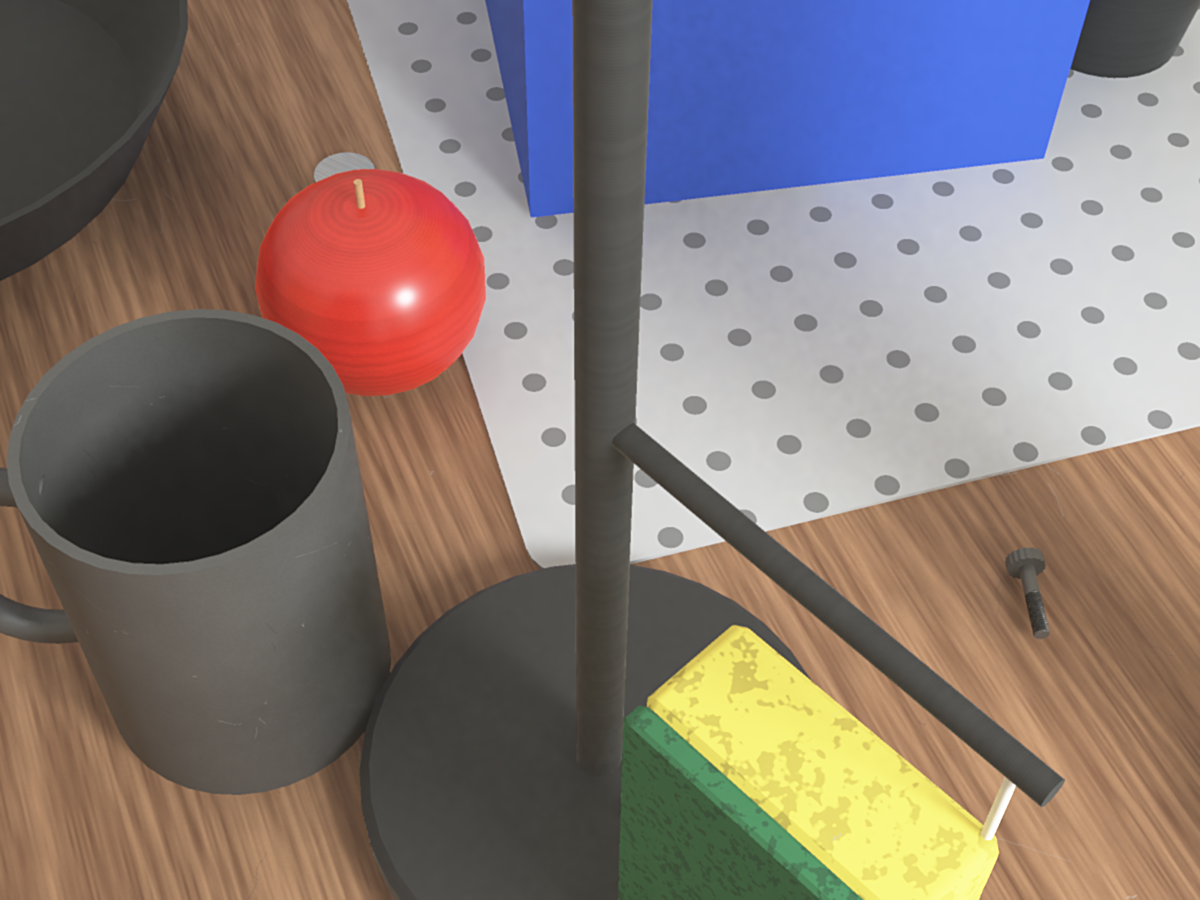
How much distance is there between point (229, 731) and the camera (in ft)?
1.482

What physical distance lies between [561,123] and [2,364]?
21.1 centimetres

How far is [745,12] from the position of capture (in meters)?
0.566

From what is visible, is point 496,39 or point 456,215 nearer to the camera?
point 456,215

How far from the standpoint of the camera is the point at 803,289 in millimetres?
603

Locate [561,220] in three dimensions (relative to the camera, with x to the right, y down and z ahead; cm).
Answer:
(-1.4, -8.5, 62.3)

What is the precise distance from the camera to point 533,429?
0.562 meters

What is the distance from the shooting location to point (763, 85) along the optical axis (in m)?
0.593

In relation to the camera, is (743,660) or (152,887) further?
(152,887)

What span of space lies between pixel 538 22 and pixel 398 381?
0.420ft

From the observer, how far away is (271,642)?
42.6 cm

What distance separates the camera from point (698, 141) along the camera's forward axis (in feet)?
1.997

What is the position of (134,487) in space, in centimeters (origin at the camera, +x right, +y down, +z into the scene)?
(-13.3, 1.1, 48.0)

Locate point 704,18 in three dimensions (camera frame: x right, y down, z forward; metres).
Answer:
(0.035, -0.146, 0.565)

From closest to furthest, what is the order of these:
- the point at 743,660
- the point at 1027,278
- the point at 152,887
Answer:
the point at 743,660
the point at 152,887
the point at 1027,278

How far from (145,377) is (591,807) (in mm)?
169

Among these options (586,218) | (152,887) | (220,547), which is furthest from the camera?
(220,547)

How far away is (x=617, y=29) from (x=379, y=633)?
25.5 centimetres

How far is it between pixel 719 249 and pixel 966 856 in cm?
32.9

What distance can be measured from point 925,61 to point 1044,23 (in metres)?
0.043

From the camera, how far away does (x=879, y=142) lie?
62.5cm

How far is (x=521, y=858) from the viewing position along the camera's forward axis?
1.492 feet
